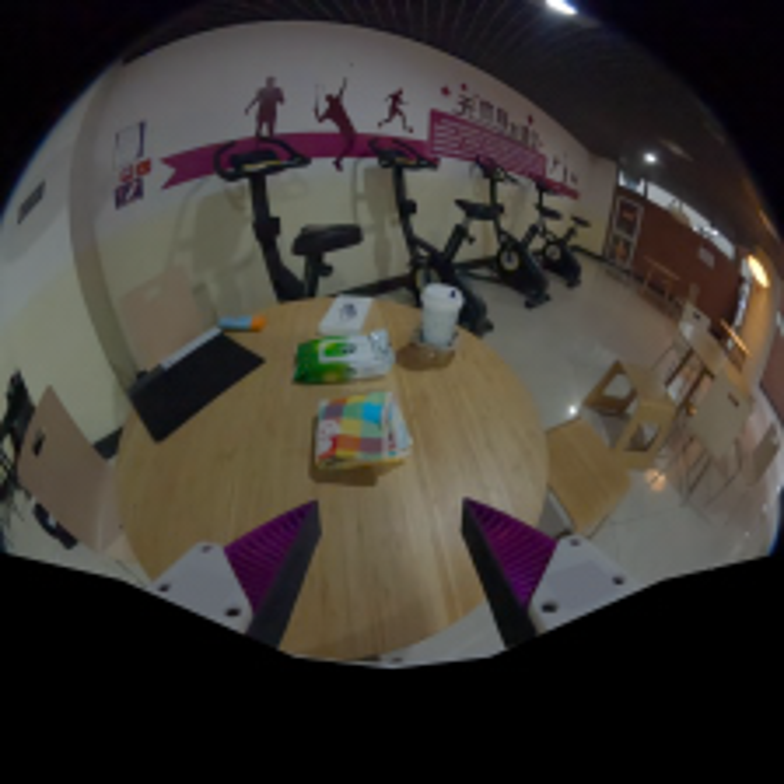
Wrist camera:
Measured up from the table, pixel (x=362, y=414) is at 0.05 metres.
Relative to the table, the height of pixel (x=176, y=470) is 0.00 metres.
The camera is 0.41 metres above the table.
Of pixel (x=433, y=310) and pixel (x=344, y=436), pixel (x=344, y=436) is lower.
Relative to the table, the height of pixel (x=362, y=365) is 0.03 metres.
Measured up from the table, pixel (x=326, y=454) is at 0.03 metres.
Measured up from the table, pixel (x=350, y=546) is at 0.00 metres.
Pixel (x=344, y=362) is 0.04 metres above the table.
